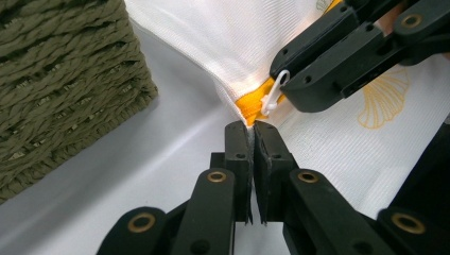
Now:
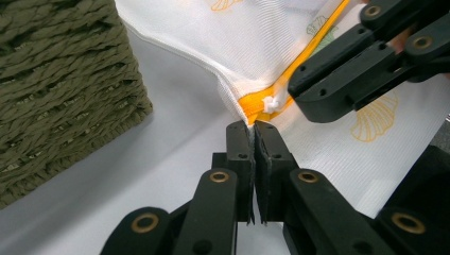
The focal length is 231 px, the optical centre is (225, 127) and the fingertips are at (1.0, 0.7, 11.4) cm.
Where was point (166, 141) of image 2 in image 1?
[173, 126]
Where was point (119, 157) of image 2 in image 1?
[126, 143]
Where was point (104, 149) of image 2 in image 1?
[110, 134]
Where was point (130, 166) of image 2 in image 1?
[137, 151]
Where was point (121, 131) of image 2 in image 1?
[126, 116]
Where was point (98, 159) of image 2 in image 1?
[105, 145]
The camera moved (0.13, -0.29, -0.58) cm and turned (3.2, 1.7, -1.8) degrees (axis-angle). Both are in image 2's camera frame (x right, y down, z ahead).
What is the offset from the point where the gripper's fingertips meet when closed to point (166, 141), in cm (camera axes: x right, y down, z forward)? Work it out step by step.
Same point in image 1: (173, 126)
Lens distortion: small
Without the rotation = (173, 126) rotated by (-3.2, -1.7, 1.8) degrees = (166, 137)
Parallax in y = 137 - 141 = -4 px, too small to triangulate
Depth ~ 12.8 cm
Right of the camera = (x - centre x) * depth / focal length = (166 - 225) * 12.8 / 231 = -3.3 cm
Down from the camera = (y - centre y) * depth / focal length = (141 - 127) * 12.8 / 231 = 0.8 cm
From the fingertips = (right, down, depth) - fingertips = (-3.3, 0.8, 12.8) - (1.0, 0.7, 11.4) = (-4.3, 0.1, 1.4) cm
Between the fingers? maybe
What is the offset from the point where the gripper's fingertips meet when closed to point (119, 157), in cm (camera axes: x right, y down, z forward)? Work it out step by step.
Same point in image 1: (126, 143)
Lens distortion: small
Without the rotation = (126, 143) rotated by (-3.2, -1.7, 1.8) degrees = (117, 153)
Parallax in y = 153 - 157 = -4 px, too small to triangulate
Depth ~ 12.1 cm
Right of the camera = (x - centre x) * depth / focal length = (119 - 225) * 12.1 / 231 = -5.6 cm
Down from the camera = (y - centre y) * depth / focal length = (157 - 127) * 12.1 / 231 = 1.6 cm
From the fingertips = (right, down, depth) - fingertips = (-5.6, 1.6, 12.1) - (1.0, 0.7, 11.4) = (-6.6, 0.9, 0.7) cm
Between the fingers? no
